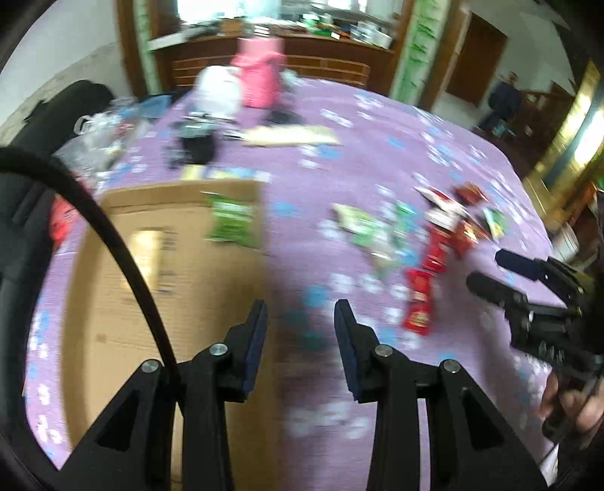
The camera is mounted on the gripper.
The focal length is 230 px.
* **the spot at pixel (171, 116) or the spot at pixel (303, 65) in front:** the spot at pixel (171, 116)
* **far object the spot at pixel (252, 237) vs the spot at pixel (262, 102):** the spot at pixel (262, 102)
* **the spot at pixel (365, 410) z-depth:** 154 millimetres
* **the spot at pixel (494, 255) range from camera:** 253 millimetres
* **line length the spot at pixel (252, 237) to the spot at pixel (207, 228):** 51 millimetres
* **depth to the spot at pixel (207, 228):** 222 millimetres
